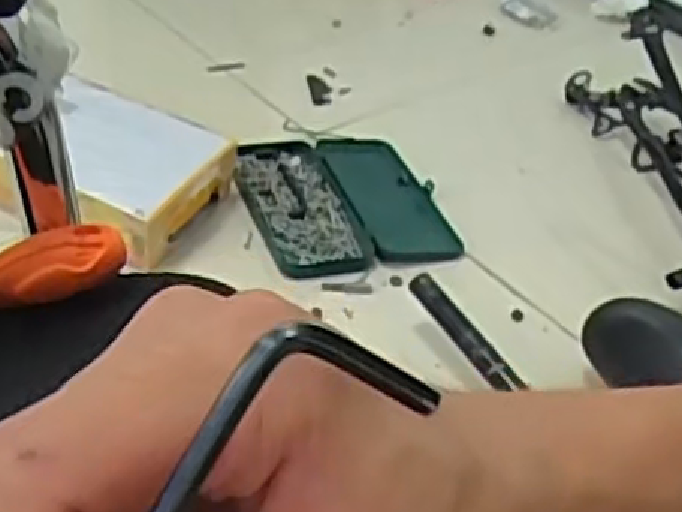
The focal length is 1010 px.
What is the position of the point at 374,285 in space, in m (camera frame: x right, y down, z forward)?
(0.039, 0.034, 1.223)

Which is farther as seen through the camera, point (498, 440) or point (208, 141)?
point (208, 141)

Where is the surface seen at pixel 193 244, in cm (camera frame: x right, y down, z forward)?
(-17.5, -1.3, 119.1)

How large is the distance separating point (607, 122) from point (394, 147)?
1.082 feet

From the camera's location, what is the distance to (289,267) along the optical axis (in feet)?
3.957

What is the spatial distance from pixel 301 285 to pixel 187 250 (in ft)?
0.462

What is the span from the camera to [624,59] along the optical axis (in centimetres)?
160.1

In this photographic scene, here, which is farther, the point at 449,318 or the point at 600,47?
the point at 600,47

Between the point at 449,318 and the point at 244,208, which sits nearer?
the point at 449,318

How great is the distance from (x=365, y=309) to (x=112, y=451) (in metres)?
1.064

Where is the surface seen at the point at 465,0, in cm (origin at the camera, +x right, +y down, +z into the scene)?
(22.1, -45.5, 182.3)

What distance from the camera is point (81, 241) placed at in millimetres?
436

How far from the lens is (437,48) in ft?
5.521

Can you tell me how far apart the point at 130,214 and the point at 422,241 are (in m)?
0.382

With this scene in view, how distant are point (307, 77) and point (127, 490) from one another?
1408mm

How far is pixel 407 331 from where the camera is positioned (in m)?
1.183

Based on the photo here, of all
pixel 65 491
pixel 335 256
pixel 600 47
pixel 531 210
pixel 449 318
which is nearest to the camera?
pixel 65 491

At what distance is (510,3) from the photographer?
5.913ft

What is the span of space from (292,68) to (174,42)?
0.685 feet

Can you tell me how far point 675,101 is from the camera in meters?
1.527

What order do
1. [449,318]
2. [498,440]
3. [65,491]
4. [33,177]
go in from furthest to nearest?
[449,318] > [33,177] > [498,440] > [65,491]

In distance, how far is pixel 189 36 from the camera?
61.41 inches

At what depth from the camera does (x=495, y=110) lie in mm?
1561
